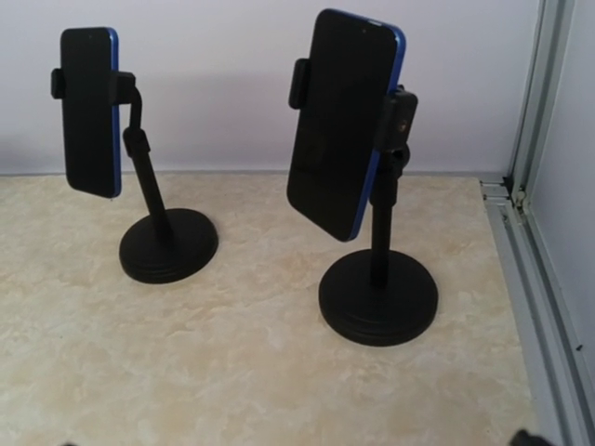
[request] Give me the depth of the surface at (59, 283).
[reply] 497 millimeters.
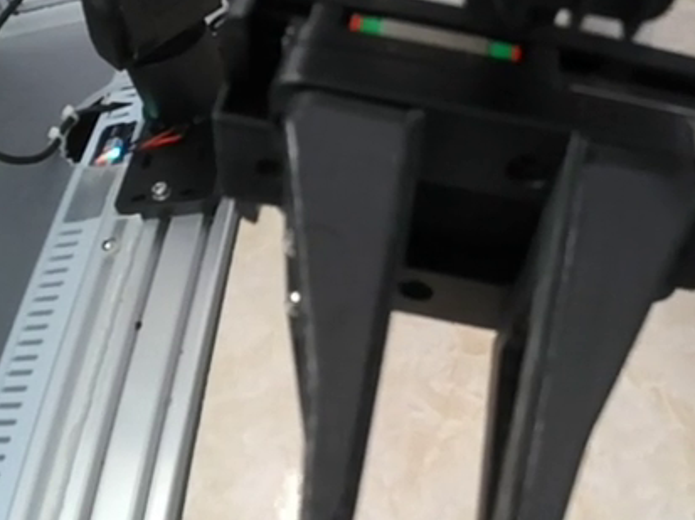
[request] Give me the depth of the surface at (172, 167).
[reply] 547 millimeters.
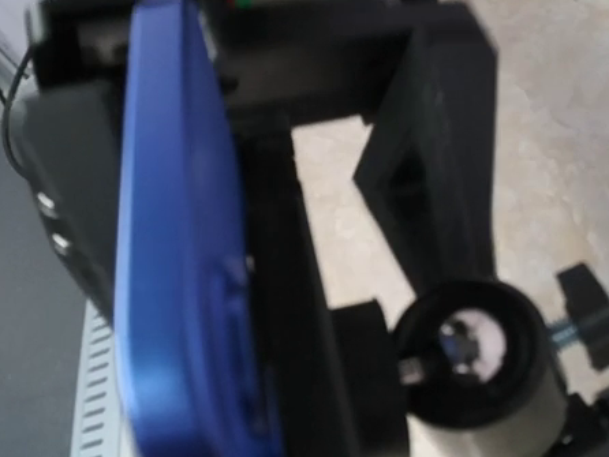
[request] Give me the depth of the surface at (463, 176).
[reply] 155 millimeters.
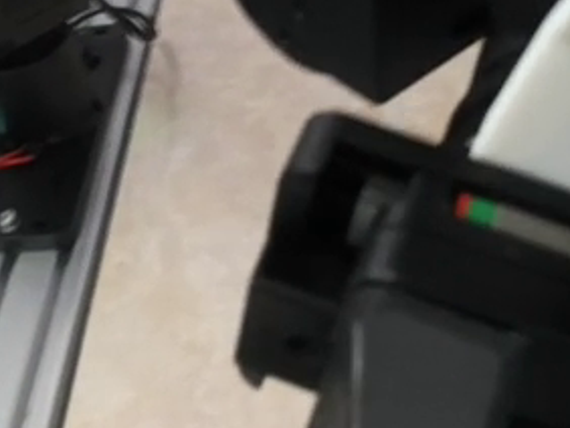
[request] Give me the depth of the surface at (292, 414).
[reply] 433 millimeters.
